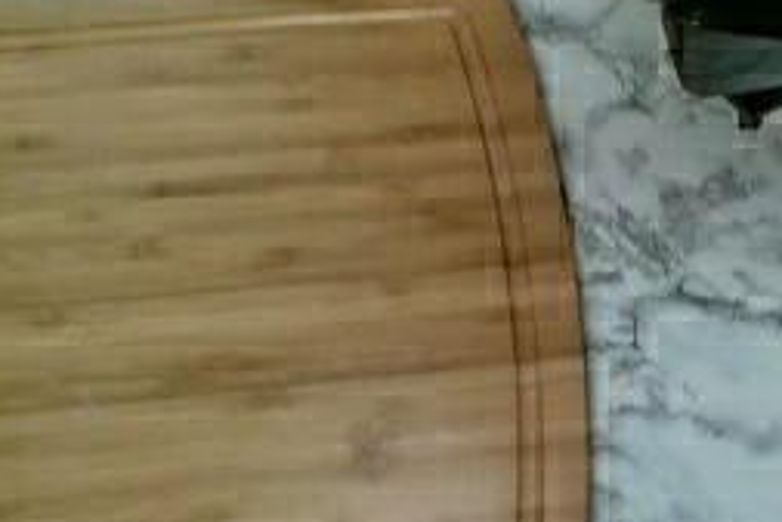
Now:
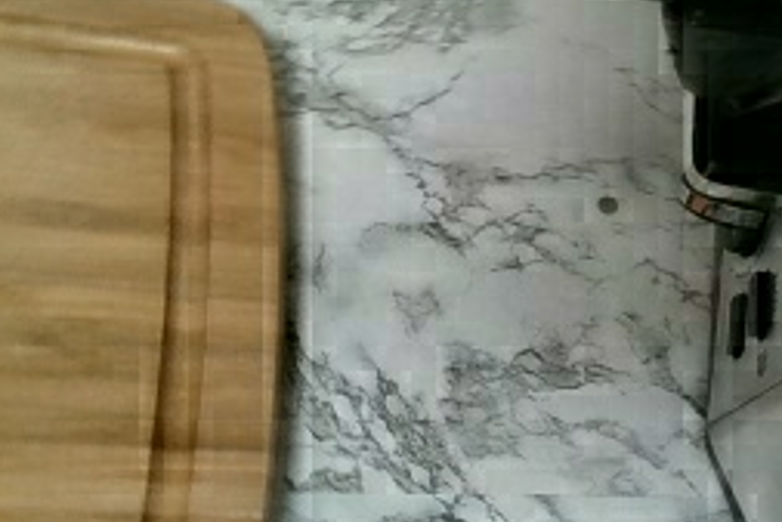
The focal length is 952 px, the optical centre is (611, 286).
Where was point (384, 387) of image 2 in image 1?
[623, 215]
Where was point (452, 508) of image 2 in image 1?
[681, 284]
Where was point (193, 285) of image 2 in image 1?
[502, 166]
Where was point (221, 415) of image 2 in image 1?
[538, 243]
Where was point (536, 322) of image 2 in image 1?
[712, 157]
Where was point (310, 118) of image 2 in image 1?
[536, 40]
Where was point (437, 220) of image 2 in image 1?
[633, 98]
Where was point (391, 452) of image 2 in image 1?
[636, 255]
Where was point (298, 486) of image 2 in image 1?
[585, 282]
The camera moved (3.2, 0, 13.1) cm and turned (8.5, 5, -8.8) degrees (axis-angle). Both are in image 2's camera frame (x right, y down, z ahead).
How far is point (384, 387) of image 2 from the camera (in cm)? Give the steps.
Match in image 1: (623, 215)
Lens distortion: small
With the camera's turn undone = (623, 215) rotated by (-8.5, -5, 8.8) degrees = (540, 352)
Parallax in x = 540 - 384 = 156 px
Pixels from centre = 540 - 611 = -71 px
Depth = (focal length * move right - pixels from centre * move ahead) / parallax = (952 * 3.2 - (-71) * 13.1) / 156 = (3046.4 - (-930.1)) / 156 = 3976.5 / 156 = 25.5 cm
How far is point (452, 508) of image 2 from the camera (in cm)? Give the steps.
Match in image 1: (681, 284)
Lens distortion: small
With the camera's turn undone = (681, 284) rotated by (-8.5, -5, 8.8) degrees = (587, 430)
Parallax in x = 587 - 452 = 135 px
Pixels from centre = 587 - 611 = -24 px
Depth = (focal length * move right - pixels from centre * move ahead) / parallax = (952 * 3.2 - (-24) * 13.1) / 135 = (3046.4 - (-314.4)) / 135 = 3360.8 / 135 = 24.9 cm
